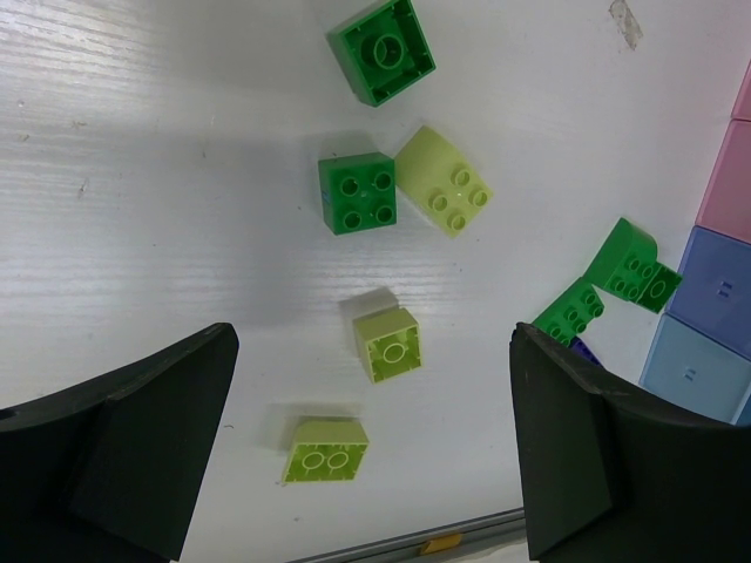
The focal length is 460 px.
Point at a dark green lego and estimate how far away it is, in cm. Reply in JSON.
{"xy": [381, 52], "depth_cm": 18.8}
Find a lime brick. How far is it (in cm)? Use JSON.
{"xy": [437, 176], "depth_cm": 22.1}
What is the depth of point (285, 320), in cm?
24.7
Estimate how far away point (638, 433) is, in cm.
7.1
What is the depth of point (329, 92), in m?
0.20
